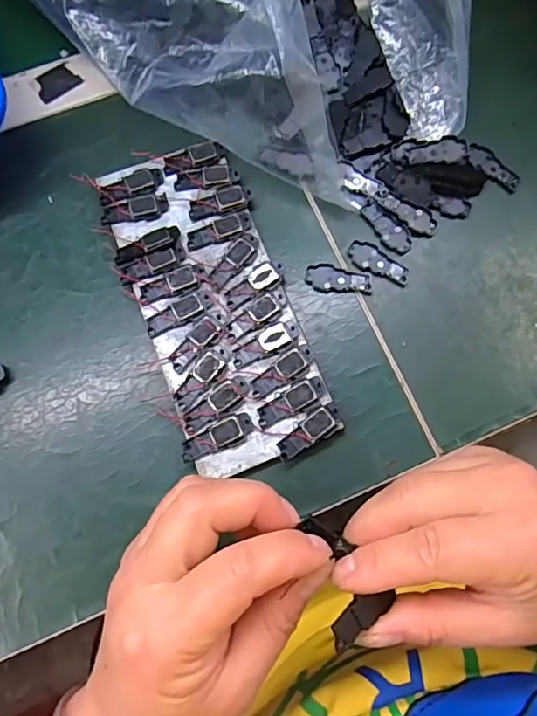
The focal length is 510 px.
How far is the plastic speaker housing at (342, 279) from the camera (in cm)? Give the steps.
Opposite edges: (304, 277), (370, 280)
Actual size ≈ 3.9 cm
Apparent size = √((370 - 304)² + (280 - 277)²) = 66 px
Distance from the camera = focal length · actual size / apparent size = 510 · 3.9 / 66 = 30.1 cm
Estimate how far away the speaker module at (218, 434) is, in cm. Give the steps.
Opposite edges: (182, 455), (251, 420)
Actual size ≈ 4.1 cm
Apparent size = √((251 - 182)² + (455 - 420)²) = 77 px
Distance from the camera = focal length · actual size / apparent size = 510 · 4.1 / 77 = 27.2 cm
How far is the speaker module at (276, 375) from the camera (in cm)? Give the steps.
Opposite edges: (252, 395), (309, 351)
Actual size ≈ 3.9 cm
Apparent size = √((309 - 252)² + (395 - 351)²) = 72 px
Distance from the camera = focal length · actual size / apparent size = 510 · 3.9 / 72 = 27.6 cm
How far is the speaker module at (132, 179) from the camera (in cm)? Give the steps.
Opposite edges: (100, 188), (162, 175)
Actual size ≈ 3.8 cm
Apparent size = √((162 - 100)² + (188 - 175)²) = 63 px
Distance from the camera = focal length · actual size / apparent size = 510 · 3.8 / 63 = 30.8 cm
